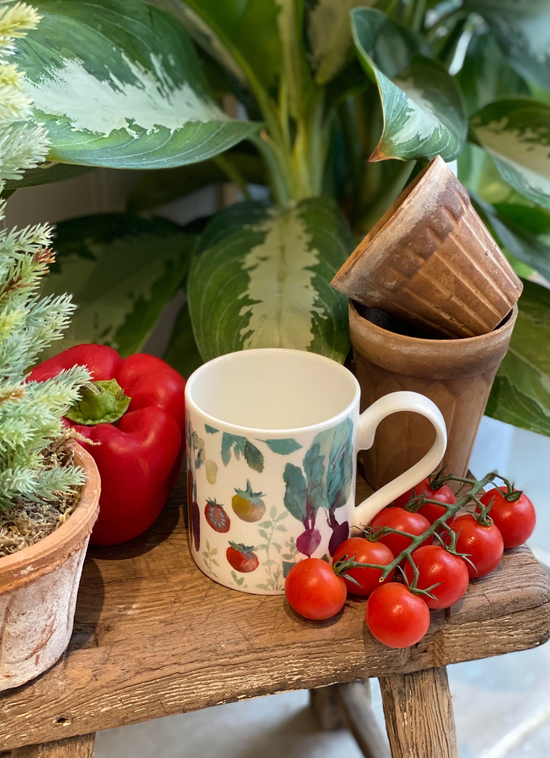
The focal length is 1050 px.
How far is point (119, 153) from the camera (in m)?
0.522
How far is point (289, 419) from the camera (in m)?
0.576
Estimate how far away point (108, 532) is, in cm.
53.7
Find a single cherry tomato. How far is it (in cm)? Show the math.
Pixel: (397, 615)
Edges: (372, 593), (420, 639)
Size in pixels = sqrt((420 - 372)**2 + (639 - 593)**2) = 66 px
Actual size ~ 3.0 cm
Distance from the camera = focal length * actual size / size in pixels = 1050 * 3.0 / 66 = 47.7 cm
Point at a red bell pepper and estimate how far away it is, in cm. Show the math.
Pixel: (126, 433)
Edges: (111, 348), (143, 531)
Size in pixels = sqrt((143 - 111)**2 + (531 - 348)**2) = 186 px
Actual size ~ 9.5 cm
Distance from the camera = focal length * actual size / size in pixels = 1050 * 9.5 / 186 = 53.6 cm
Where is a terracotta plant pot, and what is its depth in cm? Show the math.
Pixel: (432, 261)
Edges: (381, 218), (502, 318)
Size in pixels = sqrt((502 - 381)**2 + (318 - 218)**2) = 157 px
Actual size ~ 7.8 cm
Distance from the camera = focal length * actual size / size in pixels = 1050 * 7.8 / 157 = 52.2 cm
